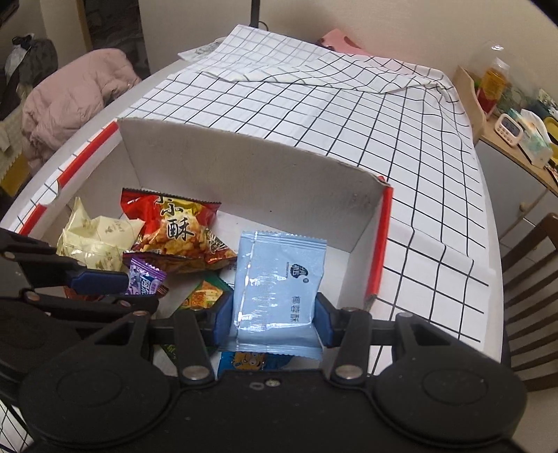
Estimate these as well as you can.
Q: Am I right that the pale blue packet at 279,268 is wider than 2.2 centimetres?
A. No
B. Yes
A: B
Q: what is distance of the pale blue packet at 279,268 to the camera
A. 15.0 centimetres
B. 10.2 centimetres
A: A
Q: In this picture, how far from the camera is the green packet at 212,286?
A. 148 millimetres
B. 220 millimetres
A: B
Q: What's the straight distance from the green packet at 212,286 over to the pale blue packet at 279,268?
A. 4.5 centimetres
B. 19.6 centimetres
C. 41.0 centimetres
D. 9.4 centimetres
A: D
